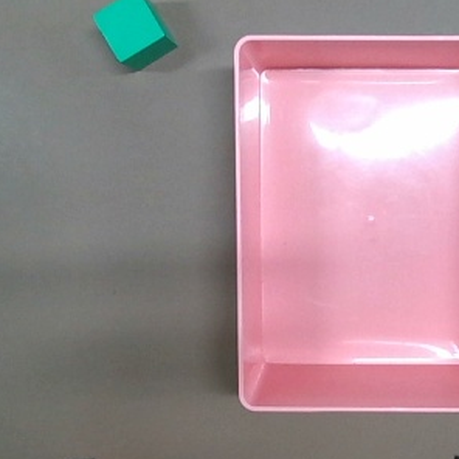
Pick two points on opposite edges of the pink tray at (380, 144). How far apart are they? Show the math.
True size ≈ 32.6 cm
Opposite edges: (382, 37), (382, 410)
Size in pixels = 410 - 37 = 373 px
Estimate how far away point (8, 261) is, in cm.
61.9
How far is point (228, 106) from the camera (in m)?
0.593
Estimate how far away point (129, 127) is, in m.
0.597
